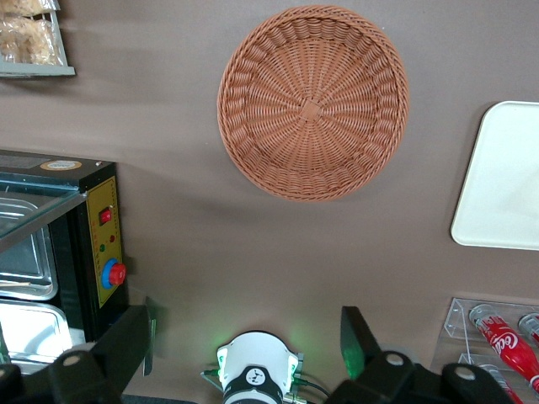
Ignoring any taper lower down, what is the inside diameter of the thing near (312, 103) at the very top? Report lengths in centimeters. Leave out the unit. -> 27
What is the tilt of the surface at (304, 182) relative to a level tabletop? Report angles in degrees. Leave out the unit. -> 50
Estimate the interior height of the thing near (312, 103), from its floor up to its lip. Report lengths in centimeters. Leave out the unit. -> 4
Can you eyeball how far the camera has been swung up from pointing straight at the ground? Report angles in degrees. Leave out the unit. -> 21
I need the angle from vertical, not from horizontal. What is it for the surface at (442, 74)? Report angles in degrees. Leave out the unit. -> 90
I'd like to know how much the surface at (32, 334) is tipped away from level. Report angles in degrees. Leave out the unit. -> 2
